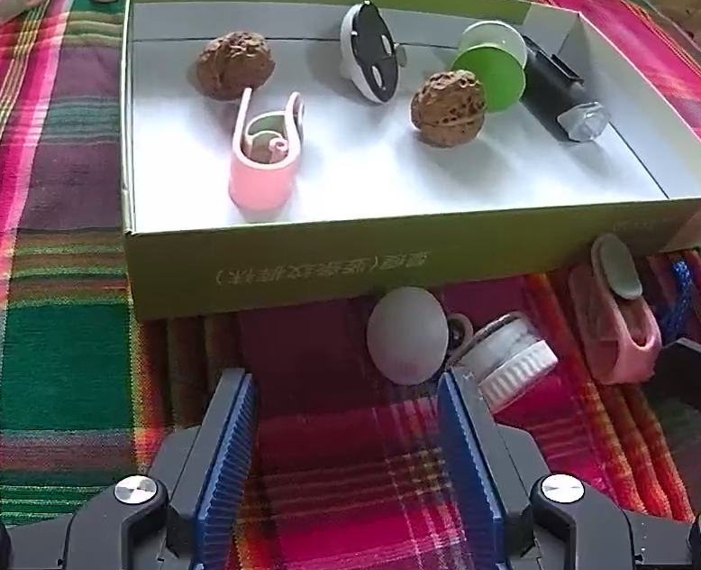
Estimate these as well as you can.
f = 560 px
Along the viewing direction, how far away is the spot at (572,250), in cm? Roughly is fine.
about 18 cm
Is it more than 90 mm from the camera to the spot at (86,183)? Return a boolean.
true
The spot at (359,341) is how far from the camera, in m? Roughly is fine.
about 0.16 m
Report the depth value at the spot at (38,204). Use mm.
about 156 mm
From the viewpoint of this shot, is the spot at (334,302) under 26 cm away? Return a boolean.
true
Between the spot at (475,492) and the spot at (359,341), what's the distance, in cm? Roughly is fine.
about 8 cm
